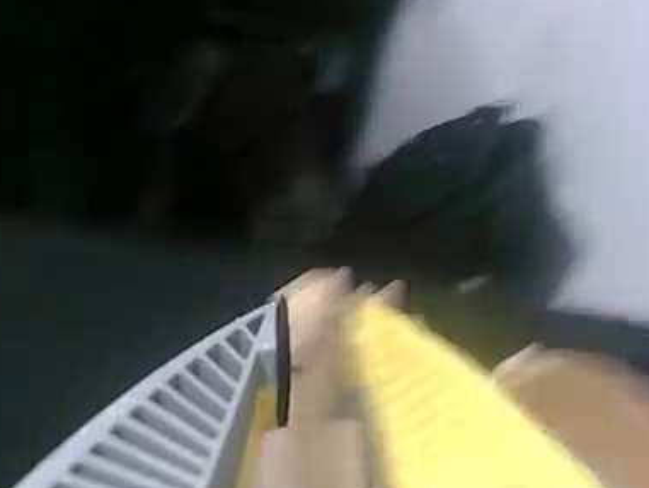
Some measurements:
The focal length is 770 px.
Give me the depth of pixel x=0, y=374. Give it in cm.
Answer:
42.7
If I'm looking through this camera, how far away is pixel x=74, y=369, in cm?
Answer:
43.9
how about pixel x=619, y=58, is it farther than 50cm from the camera
Answer yes or no.
Answer:
Yes
